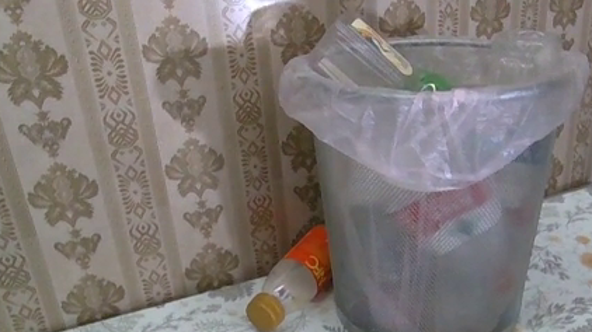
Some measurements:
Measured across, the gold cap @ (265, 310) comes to 4 cm.
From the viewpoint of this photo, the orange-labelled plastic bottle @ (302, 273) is 62 cm away.
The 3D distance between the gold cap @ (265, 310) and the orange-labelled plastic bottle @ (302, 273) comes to 6 cm.
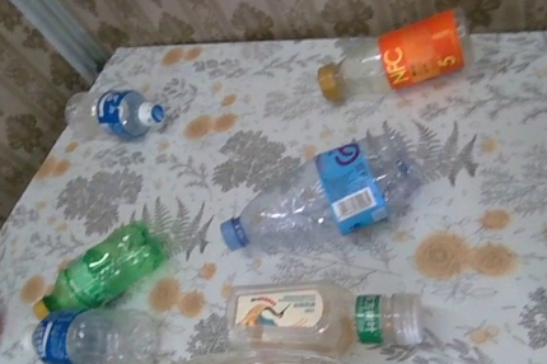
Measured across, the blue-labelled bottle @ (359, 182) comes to 8 cm.
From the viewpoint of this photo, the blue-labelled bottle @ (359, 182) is 45 cm away.
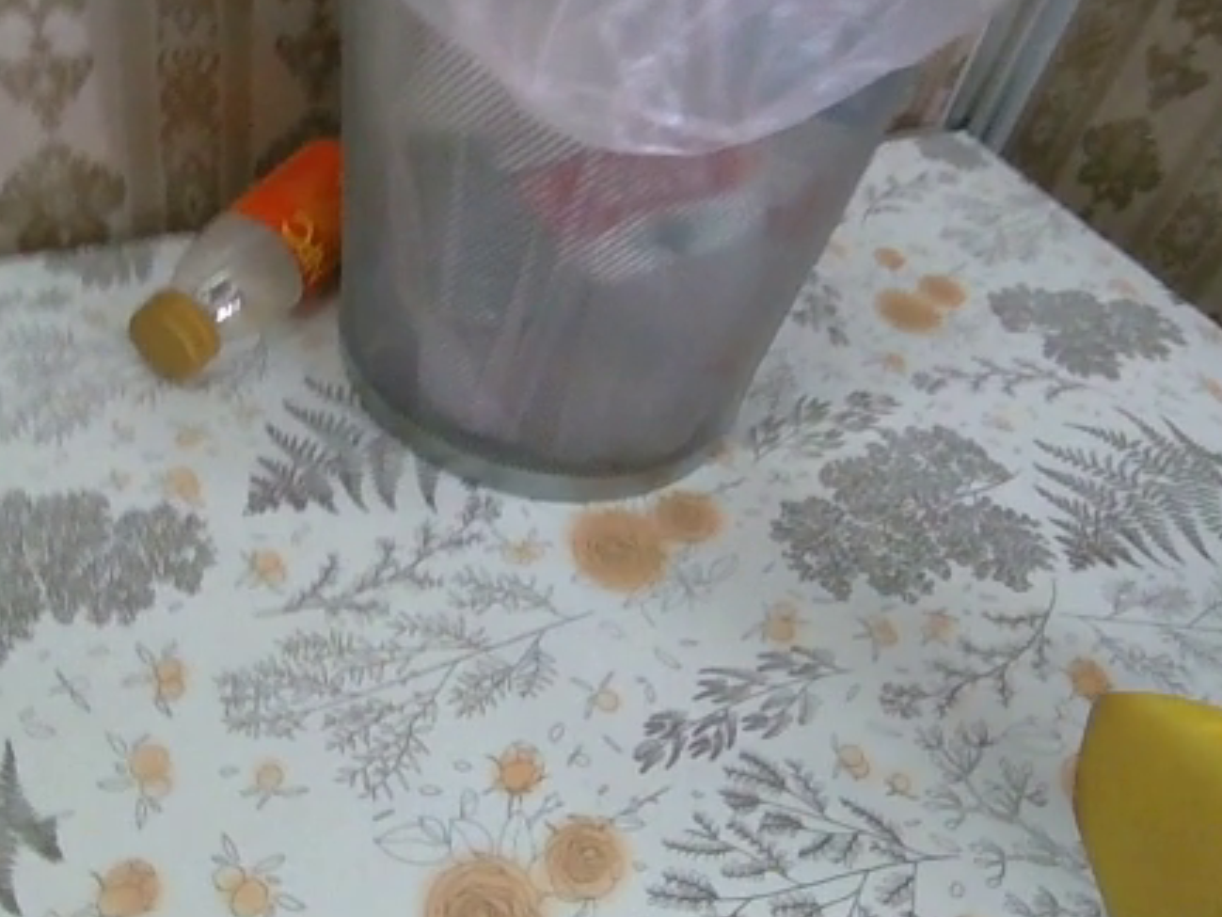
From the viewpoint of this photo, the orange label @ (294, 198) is 55 cm away.
